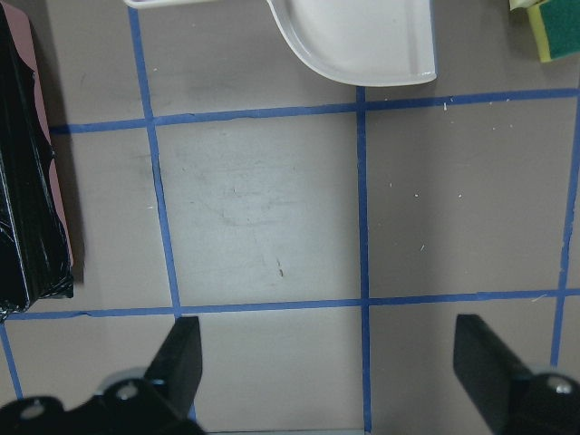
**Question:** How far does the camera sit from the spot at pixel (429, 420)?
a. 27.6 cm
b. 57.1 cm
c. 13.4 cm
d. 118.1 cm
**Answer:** b.

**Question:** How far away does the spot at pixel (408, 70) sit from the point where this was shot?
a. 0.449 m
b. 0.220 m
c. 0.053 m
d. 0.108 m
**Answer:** a.

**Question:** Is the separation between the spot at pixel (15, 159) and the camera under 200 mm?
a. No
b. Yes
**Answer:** a.

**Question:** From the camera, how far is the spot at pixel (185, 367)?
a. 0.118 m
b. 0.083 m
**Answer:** a.

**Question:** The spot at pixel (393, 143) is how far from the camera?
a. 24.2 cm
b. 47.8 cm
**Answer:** b.

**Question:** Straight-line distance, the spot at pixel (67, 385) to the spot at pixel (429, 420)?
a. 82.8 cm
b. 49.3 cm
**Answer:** b.

